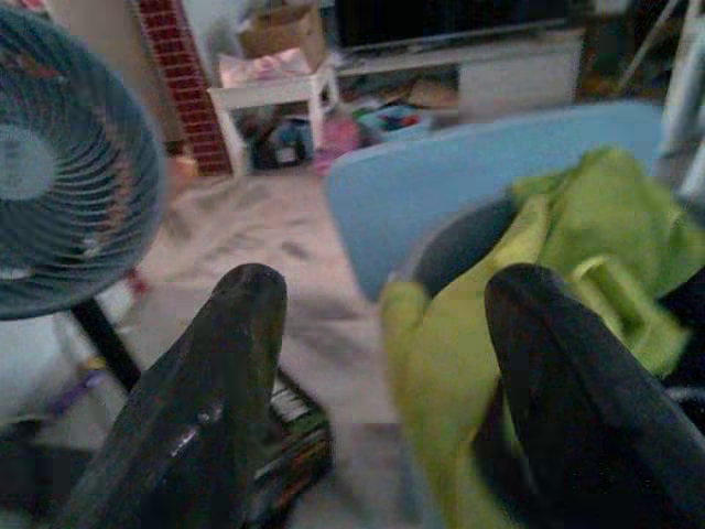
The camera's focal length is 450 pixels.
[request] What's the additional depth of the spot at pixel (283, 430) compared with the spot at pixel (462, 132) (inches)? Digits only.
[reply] 12
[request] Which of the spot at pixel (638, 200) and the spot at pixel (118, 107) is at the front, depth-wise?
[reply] spot at pixel (638, 200)
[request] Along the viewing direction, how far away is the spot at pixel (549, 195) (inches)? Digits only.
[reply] 16
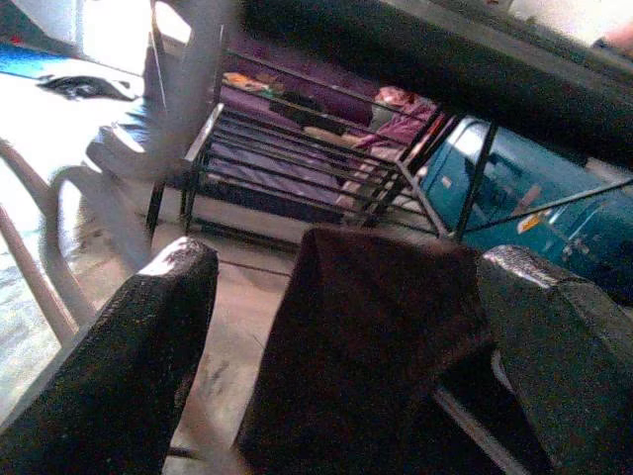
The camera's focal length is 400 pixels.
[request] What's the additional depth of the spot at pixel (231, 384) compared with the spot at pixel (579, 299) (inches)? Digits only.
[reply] 32
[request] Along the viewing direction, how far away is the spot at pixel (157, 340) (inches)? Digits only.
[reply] 3
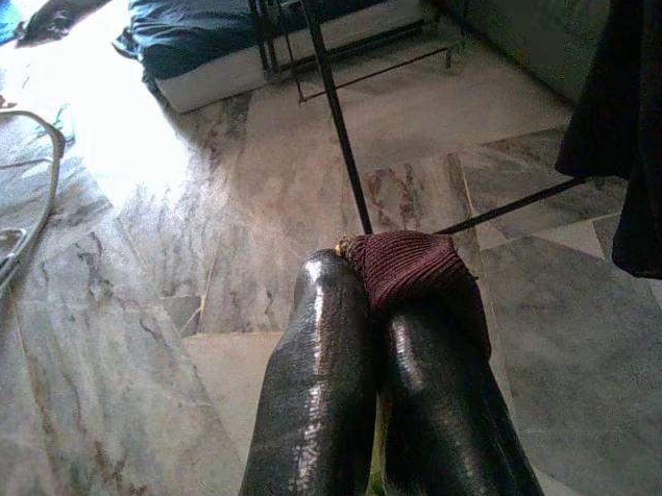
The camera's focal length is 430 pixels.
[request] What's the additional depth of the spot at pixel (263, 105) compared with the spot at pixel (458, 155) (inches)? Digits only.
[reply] 8
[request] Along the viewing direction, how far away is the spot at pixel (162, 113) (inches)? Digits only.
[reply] 50
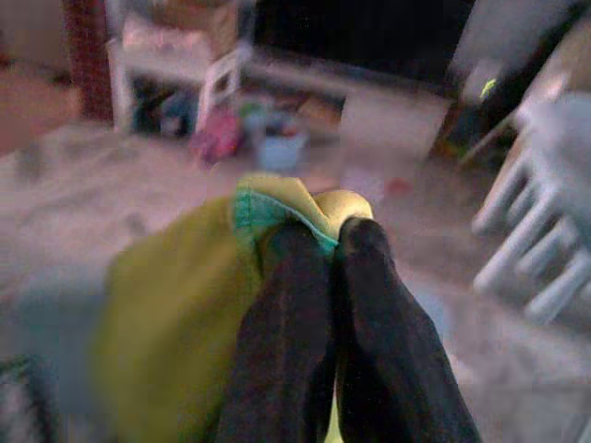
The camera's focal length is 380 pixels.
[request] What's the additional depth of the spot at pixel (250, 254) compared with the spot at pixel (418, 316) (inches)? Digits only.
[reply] 1
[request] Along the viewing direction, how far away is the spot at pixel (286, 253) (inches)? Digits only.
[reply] 3
